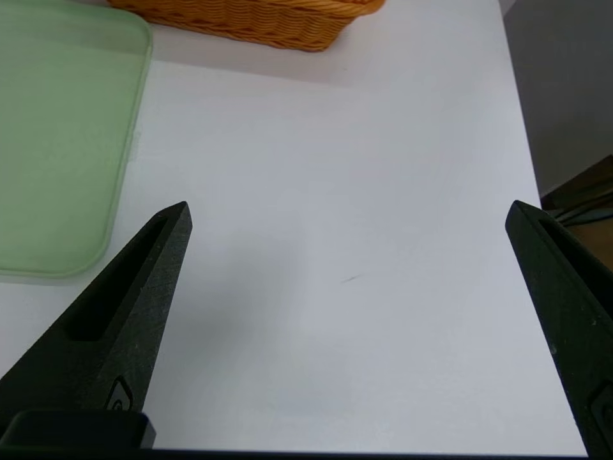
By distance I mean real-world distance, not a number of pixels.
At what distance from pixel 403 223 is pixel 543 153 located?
2.300 ft

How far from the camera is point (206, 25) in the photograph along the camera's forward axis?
413 mm

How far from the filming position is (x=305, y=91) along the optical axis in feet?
1.38

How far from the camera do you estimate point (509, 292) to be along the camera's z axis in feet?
1.23

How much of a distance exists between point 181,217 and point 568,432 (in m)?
0.38

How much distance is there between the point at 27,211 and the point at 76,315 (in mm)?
304

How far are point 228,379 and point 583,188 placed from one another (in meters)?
1.46

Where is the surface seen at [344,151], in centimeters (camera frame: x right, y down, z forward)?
(3.7, -7.6, 40.2)

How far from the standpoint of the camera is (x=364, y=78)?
441 millimetres

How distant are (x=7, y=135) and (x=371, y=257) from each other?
324mm

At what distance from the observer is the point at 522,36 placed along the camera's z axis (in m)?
0.78

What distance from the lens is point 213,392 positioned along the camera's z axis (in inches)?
11.89

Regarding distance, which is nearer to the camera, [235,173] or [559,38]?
[235,173]

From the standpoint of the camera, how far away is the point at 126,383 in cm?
7.7

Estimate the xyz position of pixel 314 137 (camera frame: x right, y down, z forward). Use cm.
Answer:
(0.8, -8.9, 40.2)

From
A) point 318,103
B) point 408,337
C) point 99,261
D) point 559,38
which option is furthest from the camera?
point 559,38

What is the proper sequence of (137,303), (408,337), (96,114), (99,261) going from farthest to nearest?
(96,114)
(408,337)
(99,261)
(137,303)

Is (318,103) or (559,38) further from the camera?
(559,38)

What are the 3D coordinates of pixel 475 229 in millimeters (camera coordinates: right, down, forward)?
(162, 0, 395)

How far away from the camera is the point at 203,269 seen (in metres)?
0.34

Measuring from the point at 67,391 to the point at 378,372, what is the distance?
0.29 metres

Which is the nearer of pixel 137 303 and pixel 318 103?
pixel 137 303

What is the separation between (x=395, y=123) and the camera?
42.6 centimetres
